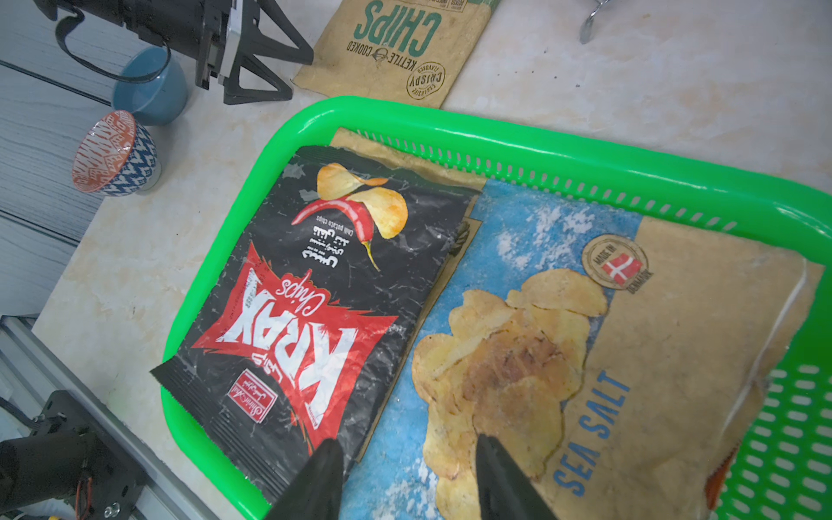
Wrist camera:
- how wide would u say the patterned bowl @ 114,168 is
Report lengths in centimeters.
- 11.8cm
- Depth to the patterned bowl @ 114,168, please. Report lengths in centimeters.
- 40.0cm
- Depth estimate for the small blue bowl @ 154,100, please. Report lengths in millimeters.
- 407mm
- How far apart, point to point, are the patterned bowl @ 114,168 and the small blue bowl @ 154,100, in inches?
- 4.1in
